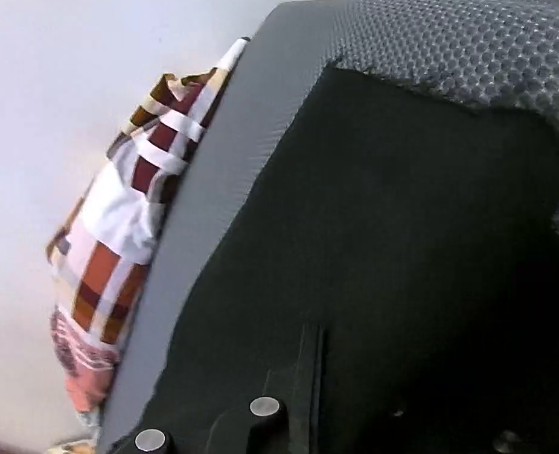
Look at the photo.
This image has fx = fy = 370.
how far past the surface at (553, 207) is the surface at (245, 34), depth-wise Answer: approx. 511 mm
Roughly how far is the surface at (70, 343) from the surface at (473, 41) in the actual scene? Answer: approx. 745 mm
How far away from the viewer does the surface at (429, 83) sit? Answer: approx. 135 mm
